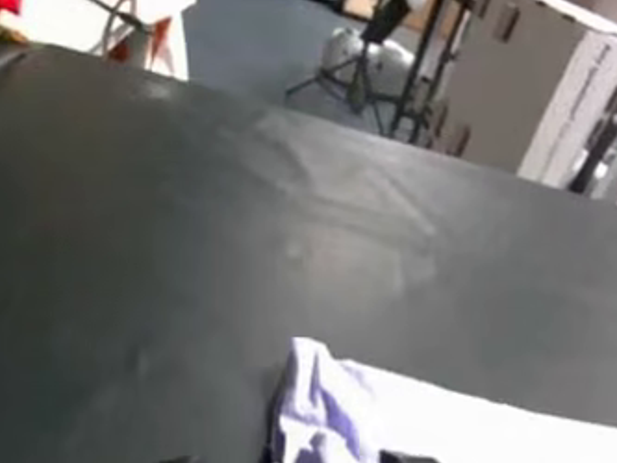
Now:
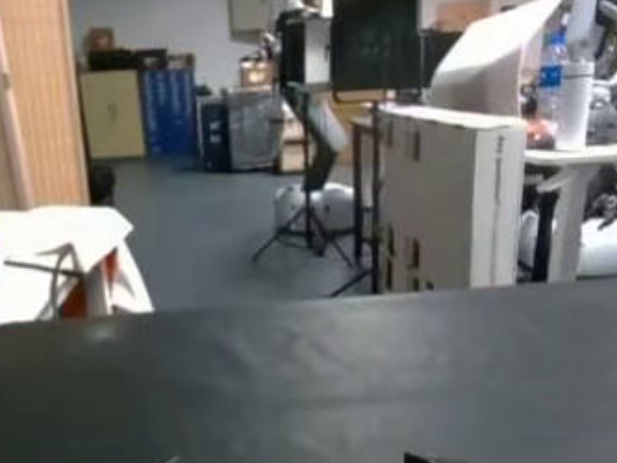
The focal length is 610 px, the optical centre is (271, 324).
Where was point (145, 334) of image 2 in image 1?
[202, 107]
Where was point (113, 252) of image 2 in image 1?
[166, 23]
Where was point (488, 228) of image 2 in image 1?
[549, 142]
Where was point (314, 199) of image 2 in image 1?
[370, 51]
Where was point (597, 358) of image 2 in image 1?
out of view
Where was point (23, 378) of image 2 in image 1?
[68, 106]
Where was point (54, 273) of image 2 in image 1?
[112, 13]
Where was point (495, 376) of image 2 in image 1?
[551, 271]
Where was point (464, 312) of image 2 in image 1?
[532, 201]
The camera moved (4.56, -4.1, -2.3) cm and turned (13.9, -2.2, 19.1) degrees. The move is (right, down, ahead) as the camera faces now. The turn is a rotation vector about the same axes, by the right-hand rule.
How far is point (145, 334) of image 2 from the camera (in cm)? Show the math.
Same point in image 1: (202, 107)
Lens distortion: small
Corrected for the turn = (202, 107) rotated by (-13.9, 2.2, -19.1) degrees = (188, 290)
Shift in y = 290 - 334 = -44 px
Pixels from centre = 290 - 324 = -34 px
Depth = (focal length · move down - pixels from centre · move ahead) / shift = (610 · (-4.1) - (-34) · (-2.3)) / (-44) = (-2501 - 78.2) / (-44) = -2579.2 / (-44) = 58.6 cm
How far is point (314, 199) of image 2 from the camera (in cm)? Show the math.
Same point in image 1: (370, 51)
Lens distortion: small
Corrected for the turn = (370, 51) rotated by (-13.9, 2.2, -19.1) degrees = (320, 192)
Shift in y = 192 - 199 = -7 px, too small to triangulate
Depth by eye ≈ 379.1 cm
